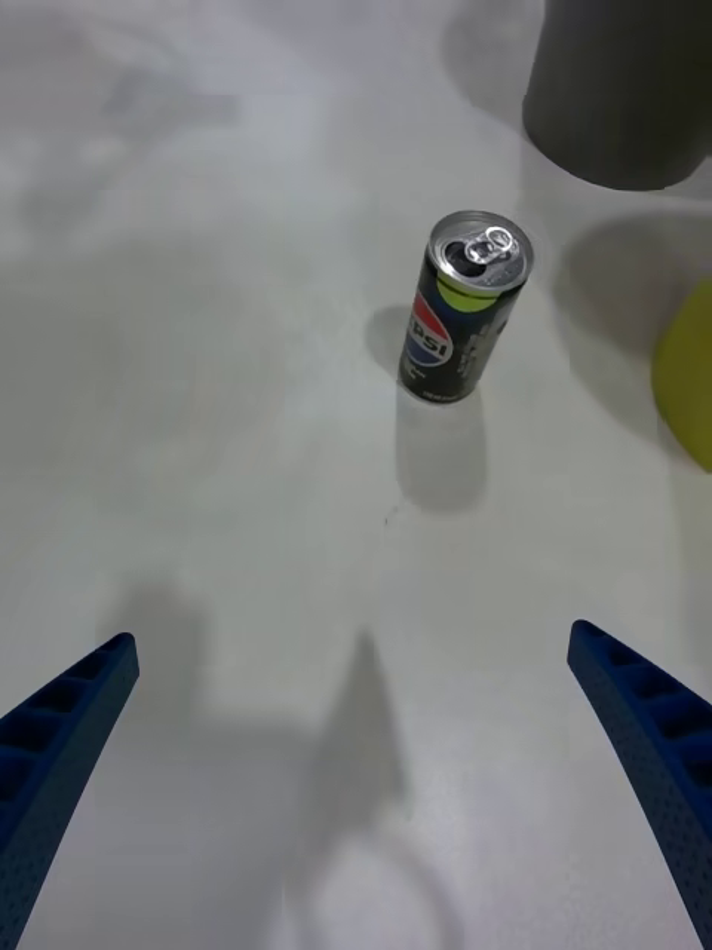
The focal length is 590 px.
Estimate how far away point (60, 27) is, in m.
0.48
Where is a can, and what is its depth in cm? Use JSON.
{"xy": [467, 282], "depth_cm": 26.8}
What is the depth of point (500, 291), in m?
0.27
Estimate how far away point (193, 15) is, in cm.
50.3
